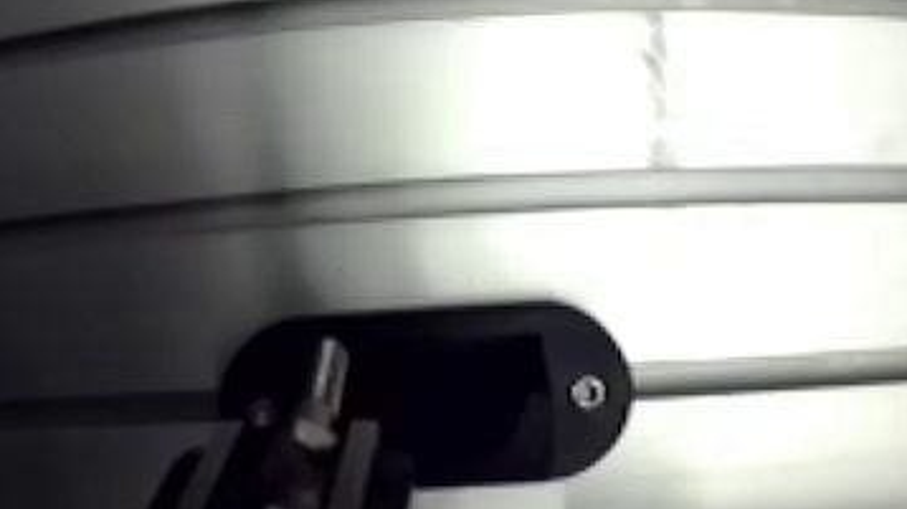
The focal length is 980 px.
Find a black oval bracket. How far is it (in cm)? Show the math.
Position in the image: (492, 383)
Edge pixels: (224, 410), (631, 386)
Span in the image = √((631 - 224)² + (410 - 386)²) = 408 px
Real span ≈ 10.4 cm
Depth = focal length · real span / span in the image = 980 · 10.4 / 408 = 25.0 cm
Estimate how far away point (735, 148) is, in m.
0.238
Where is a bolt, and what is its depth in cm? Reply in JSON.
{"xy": [586, 393], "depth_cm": 24.0}
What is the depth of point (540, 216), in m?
0.242
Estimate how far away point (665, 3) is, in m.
0.233
